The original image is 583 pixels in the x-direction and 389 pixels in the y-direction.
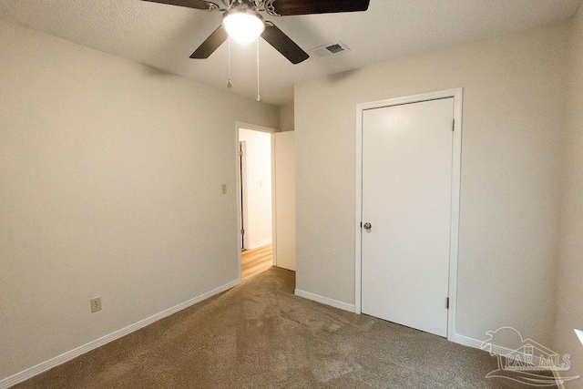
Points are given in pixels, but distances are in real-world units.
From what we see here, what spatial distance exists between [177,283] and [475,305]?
273 cm

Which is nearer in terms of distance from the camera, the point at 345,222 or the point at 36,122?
the point at 36,122

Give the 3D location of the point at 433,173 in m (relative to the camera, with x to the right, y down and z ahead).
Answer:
(1.18, -0.18, 2.28)

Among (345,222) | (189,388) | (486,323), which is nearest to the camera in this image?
(189,388)

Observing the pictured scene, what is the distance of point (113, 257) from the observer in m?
2.33

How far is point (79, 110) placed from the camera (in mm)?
2104

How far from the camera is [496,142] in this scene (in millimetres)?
2014

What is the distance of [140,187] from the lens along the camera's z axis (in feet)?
8.18

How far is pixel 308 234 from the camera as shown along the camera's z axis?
3051 millimetres

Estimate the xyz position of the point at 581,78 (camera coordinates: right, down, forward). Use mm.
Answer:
(1665, -664, 1562)

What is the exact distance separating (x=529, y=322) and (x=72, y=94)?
12.4 ft

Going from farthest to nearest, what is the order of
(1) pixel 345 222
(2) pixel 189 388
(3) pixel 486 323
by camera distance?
(1) pixel 345 222
(3) pixel 486 323
(2) pixel 189 388

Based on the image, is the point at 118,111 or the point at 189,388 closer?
the point at 189,388

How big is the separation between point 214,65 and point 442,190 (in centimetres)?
228

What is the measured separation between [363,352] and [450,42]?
250 centimetres

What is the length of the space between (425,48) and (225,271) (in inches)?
121

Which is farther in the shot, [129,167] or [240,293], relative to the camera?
[240,293]

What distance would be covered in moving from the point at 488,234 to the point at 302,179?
175cm

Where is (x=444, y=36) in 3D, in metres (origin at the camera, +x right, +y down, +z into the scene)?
(1.13, -1.17, 2.01)

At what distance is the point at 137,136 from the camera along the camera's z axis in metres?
2.46

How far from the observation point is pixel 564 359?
5.66 ft

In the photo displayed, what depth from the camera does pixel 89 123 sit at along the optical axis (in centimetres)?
216

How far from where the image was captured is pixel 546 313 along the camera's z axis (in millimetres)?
1923
